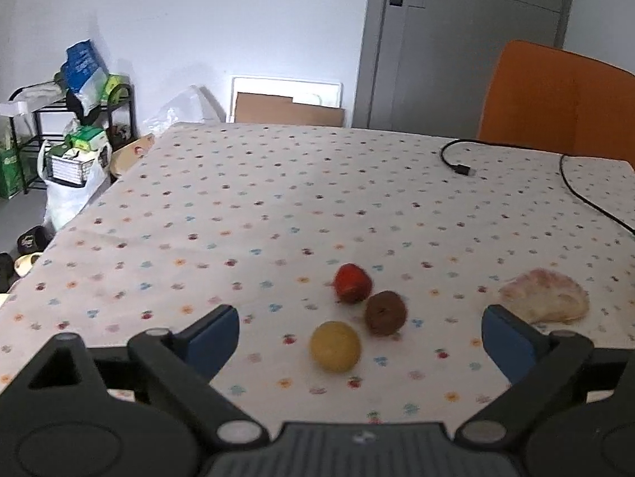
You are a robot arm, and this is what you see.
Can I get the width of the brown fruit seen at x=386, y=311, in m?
0.024
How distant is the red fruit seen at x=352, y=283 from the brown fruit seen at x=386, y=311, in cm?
3.1
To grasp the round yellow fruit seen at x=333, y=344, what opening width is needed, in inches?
1.1
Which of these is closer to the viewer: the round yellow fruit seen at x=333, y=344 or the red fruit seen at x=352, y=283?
round yellow fruit
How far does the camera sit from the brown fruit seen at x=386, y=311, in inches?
9.2
